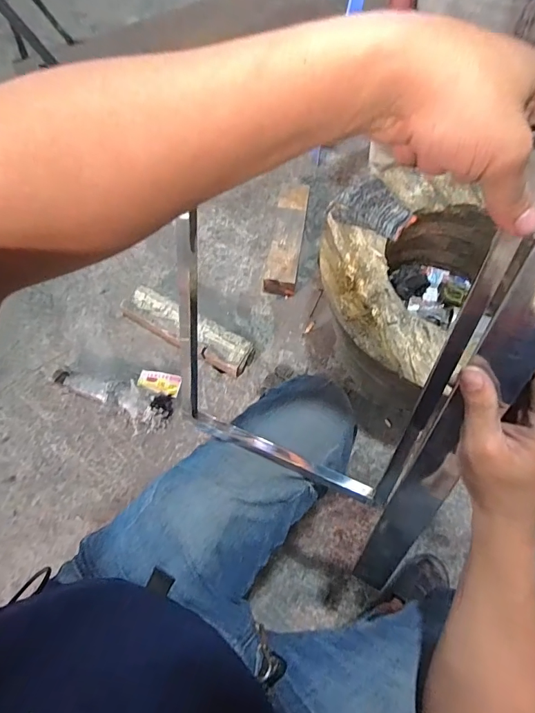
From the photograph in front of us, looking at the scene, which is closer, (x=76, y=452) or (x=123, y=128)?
(x=123, y=128)

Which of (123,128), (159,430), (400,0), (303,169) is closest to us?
(123,128)

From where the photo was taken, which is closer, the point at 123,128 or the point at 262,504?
the point at 123,128

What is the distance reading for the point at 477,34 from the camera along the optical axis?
0.17m

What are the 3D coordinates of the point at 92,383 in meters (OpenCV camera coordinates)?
(-0.463, 0.069, 1.048)

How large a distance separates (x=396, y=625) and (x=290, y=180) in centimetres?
127.3

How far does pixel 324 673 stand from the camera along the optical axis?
41.9 cm

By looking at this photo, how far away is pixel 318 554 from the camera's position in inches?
36.17

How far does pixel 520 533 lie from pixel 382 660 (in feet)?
0.73

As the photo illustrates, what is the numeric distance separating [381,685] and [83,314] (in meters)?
1.12

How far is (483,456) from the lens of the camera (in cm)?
28.7

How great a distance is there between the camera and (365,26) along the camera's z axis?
0.16 meters

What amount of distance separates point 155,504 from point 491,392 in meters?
0.36

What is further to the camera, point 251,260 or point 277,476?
point 251,260

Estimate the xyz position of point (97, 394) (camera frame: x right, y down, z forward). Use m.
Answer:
(-0.441, 0.099, 1.032)

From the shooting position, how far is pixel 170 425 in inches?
40.92

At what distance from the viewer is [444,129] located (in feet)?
0.59

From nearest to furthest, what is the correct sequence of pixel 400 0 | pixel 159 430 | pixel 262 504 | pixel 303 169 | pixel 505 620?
pixel 505 620 < pixel 262 504 < pixel 400 0 < pixel 159 430 < pixel 303 169

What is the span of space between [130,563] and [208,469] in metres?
0.12

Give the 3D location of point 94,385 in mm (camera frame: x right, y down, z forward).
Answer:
(-455, 76, 1042)

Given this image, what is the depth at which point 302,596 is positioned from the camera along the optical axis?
35.01 inches

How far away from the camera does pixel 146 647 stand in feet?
1.10

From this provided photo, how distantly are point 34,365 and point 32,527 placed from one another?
0.43 metres
